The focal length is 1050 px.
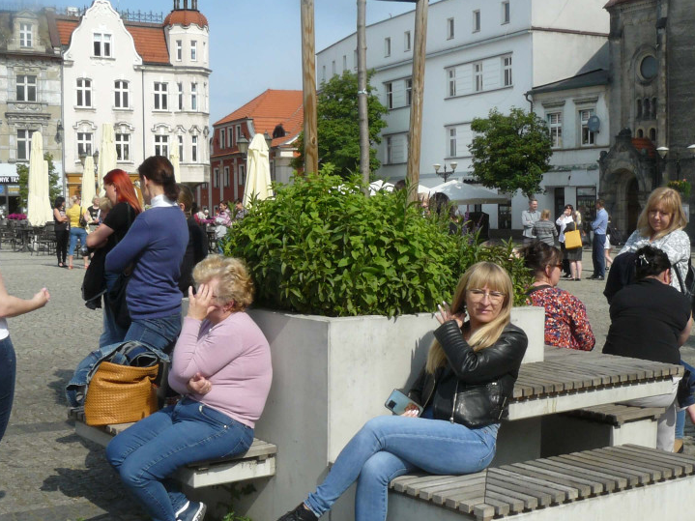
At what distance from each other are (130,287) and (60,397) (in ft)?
10.5

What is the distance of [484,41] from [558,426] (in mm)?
57762

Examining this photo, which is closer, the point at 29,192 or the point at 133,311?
the point at 133,311

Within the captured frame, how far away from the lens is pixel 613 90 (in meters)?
50.9

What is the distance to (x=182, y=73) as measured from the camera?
68855 mm

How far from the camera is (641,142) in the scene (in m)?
48.4

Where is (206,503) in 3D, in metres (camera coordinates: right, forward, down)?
(-0.77, 5.70, 1.32)

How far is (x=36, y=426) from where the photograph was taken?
314 inches

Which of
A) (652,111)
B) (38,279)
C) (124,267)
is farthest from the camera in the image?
(652,111)

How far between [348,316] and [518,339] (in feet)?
2.57

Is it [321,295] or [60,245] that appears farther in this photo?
[60,245]

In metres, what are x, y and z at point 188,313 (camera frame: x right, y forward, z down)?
(-0.77, 5.09, 0.26)

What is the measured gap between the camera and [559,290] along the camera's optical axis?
6707 millimetres

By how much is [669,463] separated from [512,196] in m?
50.1

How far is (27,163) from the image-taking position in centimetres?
6622

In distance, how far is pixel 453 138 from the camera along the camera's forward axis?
63895 millimetres

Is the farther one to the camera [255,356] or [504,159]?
[504,159]

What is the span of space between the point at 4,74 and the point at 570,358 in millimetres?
64525

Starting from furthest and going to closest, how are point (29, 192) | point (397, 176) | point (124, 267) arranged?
1. point (397, 176)
2. point (29, 192)
3. point (124, 267)

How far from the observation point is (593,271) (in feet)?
83.3

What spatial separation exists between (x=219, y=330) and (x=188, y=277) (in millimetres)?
2451

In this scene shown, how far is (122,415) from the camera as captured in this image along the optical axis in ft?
17.9

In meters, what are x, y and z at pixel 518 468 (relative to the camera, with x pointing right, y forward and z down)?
(0.77, 4.71, 0.93)
